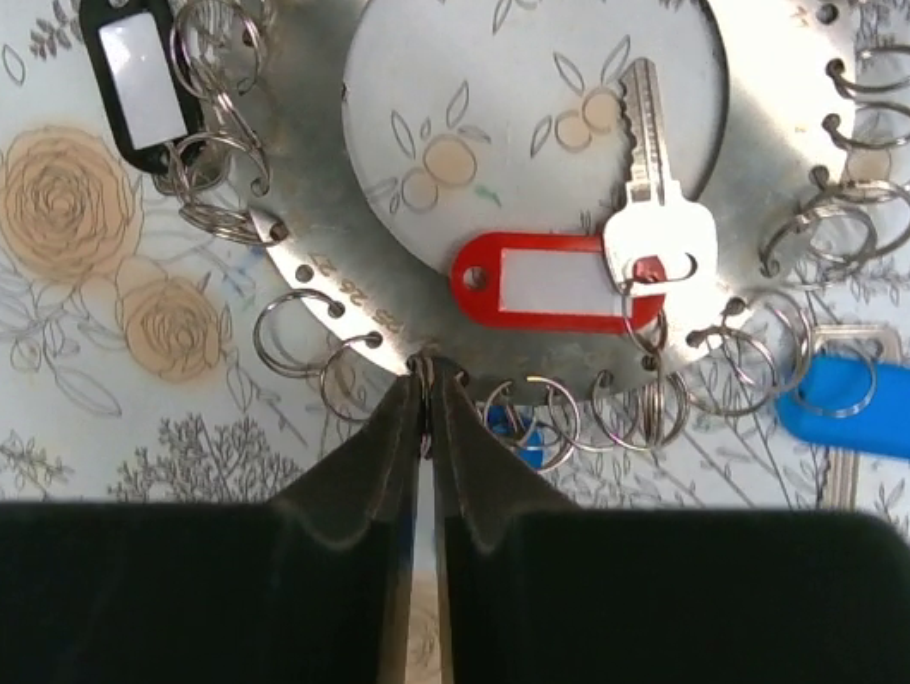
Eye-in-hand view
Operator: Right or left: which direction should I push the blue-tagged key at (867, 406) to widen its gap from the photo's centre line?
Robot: right
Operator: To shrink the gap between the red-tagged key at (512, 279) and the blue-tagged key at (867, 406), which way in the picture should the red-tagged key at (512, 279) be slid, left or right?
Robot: right
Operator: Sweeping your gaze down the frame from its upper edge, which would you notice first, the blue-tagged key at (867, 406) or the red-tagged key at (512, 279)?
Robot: the red-tagged key
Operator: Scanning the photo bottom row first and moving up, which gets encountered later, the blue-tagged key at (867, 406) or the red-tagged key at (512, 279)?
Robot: the red-tagged key
